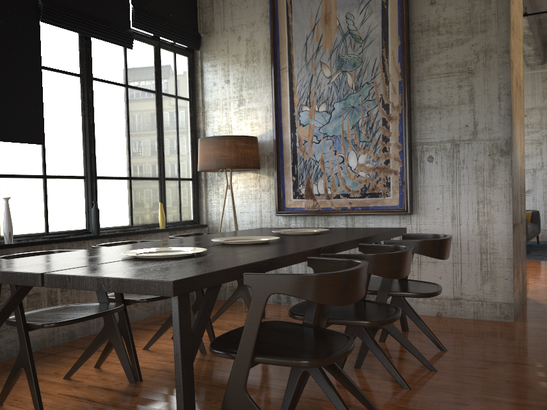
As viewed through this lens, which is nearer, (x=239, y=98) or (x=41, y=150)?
(x=41, y=150)

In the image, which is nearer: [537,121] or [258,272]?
[258,272]

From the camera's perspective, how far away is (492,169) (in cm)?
596

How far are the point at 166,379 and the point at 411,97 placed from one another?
3.96 m

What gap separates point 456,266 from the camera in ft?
20.2

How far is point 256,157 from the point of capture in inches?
268

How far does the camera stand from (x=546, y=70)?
1486 cm

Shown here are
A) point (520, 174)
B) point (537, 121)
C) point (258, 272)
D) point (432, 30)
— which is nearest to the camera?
point (258, 272)

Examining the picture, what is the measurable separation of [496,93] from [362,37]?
1563mm

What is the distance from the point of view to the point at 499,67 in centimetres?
591

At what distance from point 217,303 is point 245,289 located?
1.53 meters

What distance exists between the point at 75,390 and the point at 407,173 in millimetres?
3961

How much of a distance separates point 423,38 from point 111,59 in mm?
3368

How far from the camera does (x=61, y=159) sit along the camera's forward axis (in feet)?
18.3

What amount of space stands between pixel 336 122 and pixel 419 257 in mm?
1789

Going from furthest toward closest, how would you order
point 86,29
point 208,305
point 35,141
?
point 86,29, point 35,141, point 208,305

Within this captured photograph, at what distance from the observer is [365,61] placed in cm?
649

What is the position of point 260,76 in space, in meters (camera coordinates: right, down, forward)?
(-0.17, -1.59, 7.18)

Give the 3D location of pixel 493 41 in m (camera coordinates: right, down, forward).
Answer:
(2.21, -1.64, 5.93)

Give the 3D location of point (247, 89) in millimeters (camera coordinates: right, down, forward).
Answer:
(-333, -1451, 7271)

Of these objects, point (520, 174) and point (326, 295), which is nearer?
point (326, 295)

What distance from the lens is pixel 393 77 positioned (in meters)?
6.35

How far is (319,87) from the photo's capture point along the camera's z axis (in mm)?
6748
